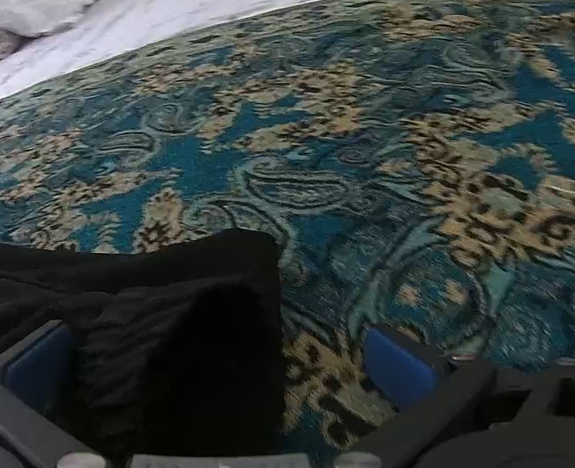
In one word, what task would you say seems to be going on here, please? Folding
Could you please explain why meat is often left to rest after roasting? Resting helps the meat hold on to its juices when it is sliced.
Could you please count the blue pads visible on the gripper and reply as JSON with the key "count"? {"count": 2}
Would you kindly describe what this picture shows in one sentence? A gripper is positioned near a piece of black fabric lying on a teal and tan paisley-patterned cloth, with some white material in the top left corner.
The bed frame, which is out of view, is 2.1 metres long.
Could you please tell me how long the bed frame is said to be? 2.1 metres
the spot at x=363, y=65 or the bedspread located at x=481, y=159 nearer to camera bedspread located at x=481, y=159
